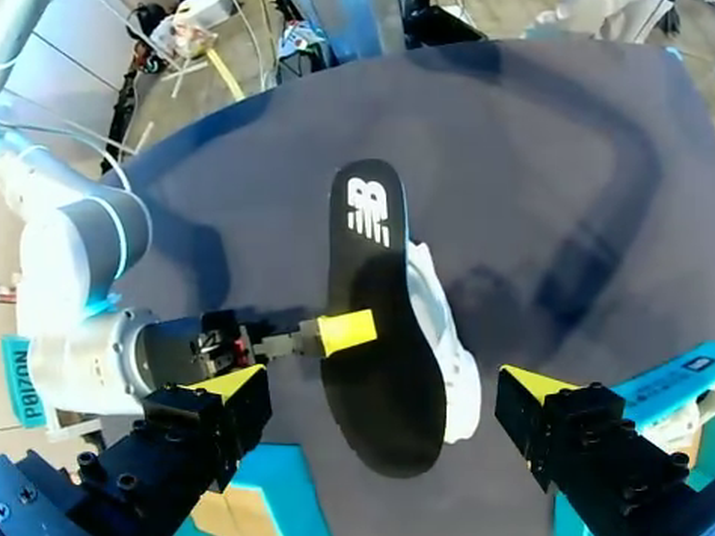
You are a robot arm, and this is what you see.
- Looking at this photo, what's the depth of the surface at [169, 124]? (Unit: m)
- The camera is 1.60 m from the surface at [169, 124].
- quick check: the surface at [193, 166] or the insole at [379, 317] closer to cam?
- The insole at [379, 317], I think.
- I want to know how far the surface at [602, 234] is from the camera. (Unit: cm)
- The surface at [602, 234] sits about 38 cm away.
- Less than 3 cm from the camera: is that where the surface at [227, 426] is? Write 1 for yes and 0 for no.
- 0
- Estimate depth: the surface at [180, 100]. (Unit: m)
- Maybe 1.61 m.
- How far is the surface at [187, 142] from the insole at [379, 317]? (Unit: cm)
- Around 60 cm.
